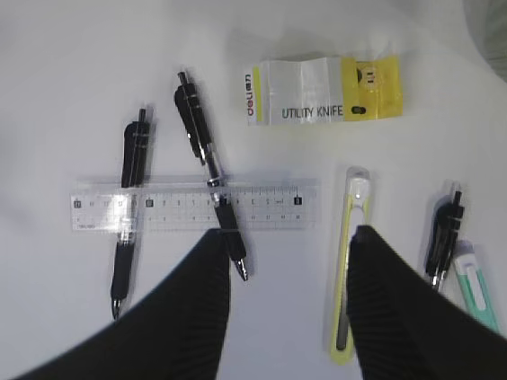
Question: In tool terms, how much left/right and up/down until the tool tip points at the teal pen at column 470, row 277?
Answer: 12.0 centimetres right, 11.9 centimetres down

Question: How far in the gripper's pointing direction does the teal pen at column 470, row 277 lie beyond the fingertips?
Answer: ~12.0 centimetres

